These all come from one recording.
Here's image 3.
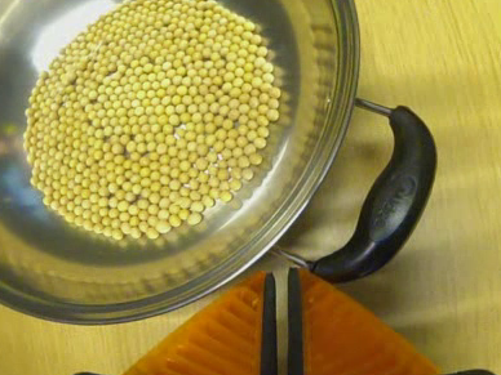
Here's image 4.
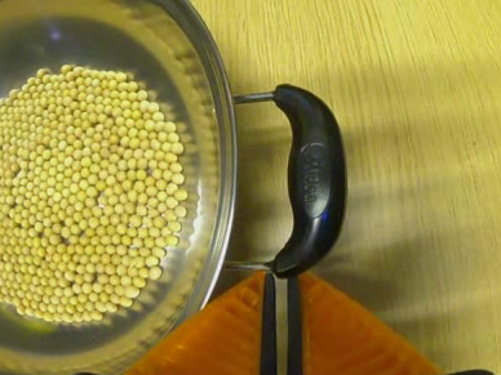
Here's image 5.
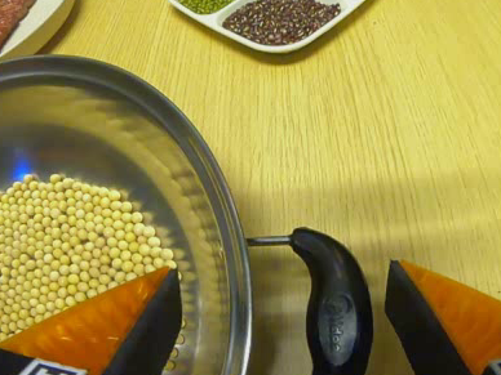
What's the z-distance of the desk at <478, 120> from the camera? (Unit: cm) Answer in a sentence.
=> From the viewpoint of this photo, the desk at <478, 120> is 22.2 centimetres away.
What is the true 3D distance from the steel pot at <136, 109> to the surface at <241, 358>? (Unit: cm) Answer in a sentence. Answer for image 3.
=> The Euclidean distance from the steel pot at <136, 109> to the surface at <241, 358> measures 17.7 centimetres.
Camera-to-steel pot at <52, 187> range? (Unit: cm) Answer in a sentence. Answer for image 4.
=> The depth of the steel pot at <52, 187> is 22.6 centimetres.
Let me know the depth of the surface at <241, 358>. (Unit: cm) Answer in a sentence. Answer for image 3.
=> The distance between the lens and the surface at <241, 358> is 10.2 centimetres.
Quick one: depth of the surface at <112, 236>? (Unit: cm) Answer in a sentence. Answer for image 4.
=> The surface at <112, 236> sits 21.4 centimetres from the camera.
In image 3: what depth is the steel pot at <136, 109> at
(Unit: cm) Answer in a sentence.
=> Relative to the camera, the steel pot at <136, 109> sits at a depth of 23.1 centimetres.
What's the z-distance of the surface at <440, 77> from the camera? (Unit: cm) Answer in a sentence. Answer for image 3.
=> The depth of the surface at <440, 77> is 21.0 centimetres.
